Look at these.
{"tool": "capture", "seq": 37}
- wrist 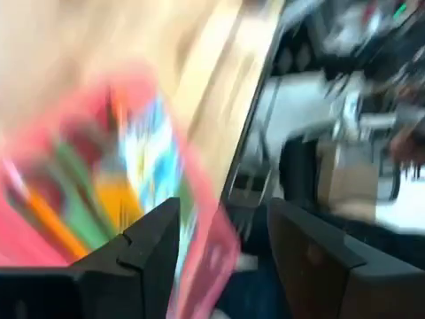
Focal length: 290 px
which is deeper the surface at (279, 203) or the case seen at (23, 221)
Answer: the case seen at (23, 221)
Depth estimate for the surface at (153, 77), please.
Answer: approx. 10.2 in
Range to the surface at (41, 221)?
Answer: approx. 6.9 in
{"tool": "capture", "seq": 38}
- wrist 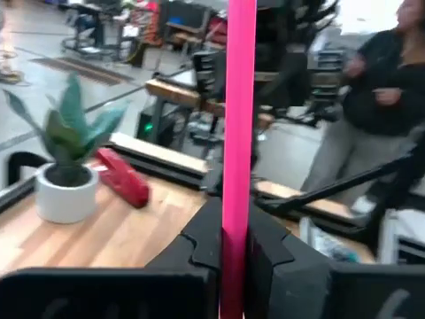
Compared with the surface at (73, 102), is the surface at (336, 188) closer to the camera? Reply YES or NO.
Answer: NO
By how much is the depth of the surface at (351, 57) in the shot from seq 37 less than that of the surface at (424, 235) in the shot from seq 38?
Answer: 81.4 in
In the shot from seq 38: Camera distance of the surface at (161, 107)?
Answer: approx. 72.1 in
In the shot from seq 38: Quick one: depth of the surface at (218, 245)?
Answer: approx. 2.7 in
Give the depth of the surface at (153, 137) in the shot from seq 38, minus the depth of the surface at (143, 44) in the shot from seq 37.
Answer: 65.6 in
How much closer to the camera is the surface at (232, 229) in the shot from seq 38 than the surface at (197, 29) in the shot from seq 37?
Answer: 9.1 in
